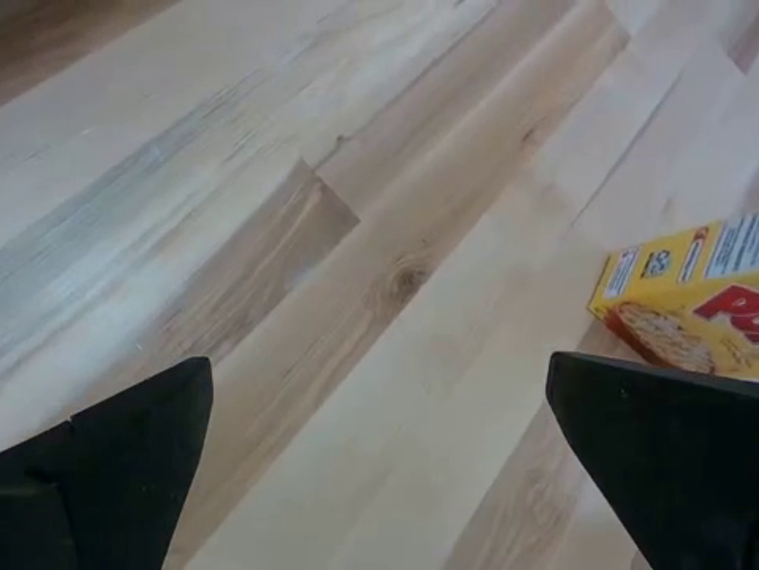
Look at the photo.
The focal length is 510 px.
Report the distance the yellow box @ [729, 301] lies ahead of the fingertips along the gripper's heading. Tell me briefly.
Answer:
Estimated 111 mm.
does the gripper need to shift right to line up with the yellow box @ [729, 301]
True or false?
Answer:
true
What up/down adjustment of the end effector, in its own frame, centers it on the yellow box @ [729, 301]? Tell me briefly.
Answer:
Shift 26 mm down.
